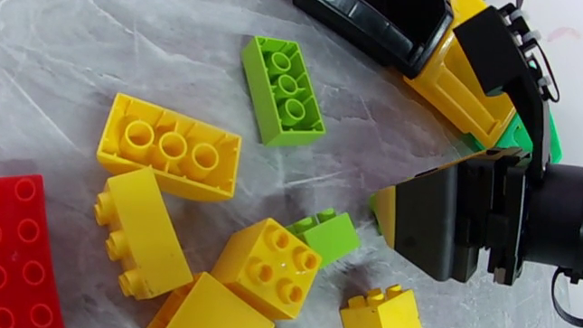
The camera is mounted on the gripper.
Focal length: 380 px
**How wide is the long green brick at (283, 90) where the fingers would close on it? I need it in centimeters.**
about 3.8 centimeters

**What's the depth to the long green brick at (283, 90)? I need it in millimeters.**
about 211 millimeters

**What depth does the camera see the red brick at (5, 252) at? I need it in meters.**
about 0.115 meters

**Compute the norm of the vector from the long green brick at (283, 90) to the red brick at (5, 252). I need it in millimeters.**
about 163 millimeters

